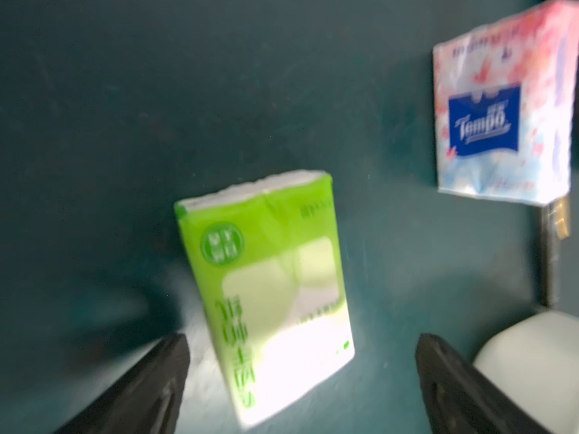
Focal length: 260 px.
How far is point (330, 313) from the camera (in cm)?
9.5
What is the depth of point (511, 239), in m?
0.205
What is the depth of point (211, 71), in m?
0.095
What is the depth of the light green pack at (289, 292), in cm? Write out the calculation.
Real size ≈ 4.7 cm
Edge pixels: (206, 317), (343, 277)
Size in the image = √((343 − 206)² + (317 − 277)²) = 143 px
Distance = focal length × real size / size in the image = 260 × 4.7 / 143 = 8.5 cm
